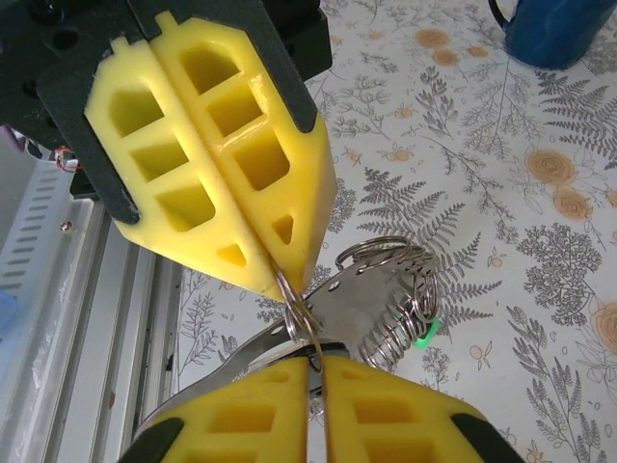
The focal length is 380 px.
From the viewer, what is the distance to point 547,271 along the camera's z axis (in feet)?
0.909

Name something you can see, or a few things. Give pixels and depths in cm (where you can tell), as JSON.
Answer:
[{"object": "tabletop", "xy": [482, 174], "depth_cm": 32.9}, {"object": "keyring", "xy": [286, 299]}, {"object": "dangling green key", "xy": [424, 340]}]

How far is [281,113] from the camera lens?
0.270ft

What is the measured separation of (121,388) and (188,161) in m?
0.227

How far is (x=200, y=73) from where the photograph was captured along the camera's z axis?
0.086 meters

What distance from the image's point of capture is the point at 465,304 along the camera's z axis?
0.267 m

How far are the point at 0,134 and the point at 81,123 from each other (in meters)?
0.418

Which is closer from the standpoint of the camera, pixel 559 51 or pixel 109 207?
pixel 109 207

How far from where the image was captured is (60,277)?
296 mm

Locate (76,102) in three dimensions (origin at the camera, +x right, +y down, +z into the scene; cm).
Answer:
(-5.2, -2.8, 8.2)

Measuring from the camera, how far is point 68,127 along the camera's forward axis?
0.271 feet

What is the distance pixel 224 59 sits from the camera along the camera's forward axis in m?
0.084

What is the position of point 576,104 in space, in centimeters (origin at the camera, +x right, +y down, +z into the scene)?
(26.3, -12.6, 37.0)

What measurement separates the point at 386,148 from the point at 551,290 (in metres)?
0.179

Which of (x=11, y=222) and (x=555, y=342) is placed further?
(x=11, y=222)

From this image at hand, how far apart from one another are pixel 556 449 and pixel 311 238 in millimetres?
232

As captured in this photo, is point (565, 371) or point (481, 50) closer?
point (565, 371)

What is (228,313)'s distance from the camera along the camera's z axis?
0.899 ft
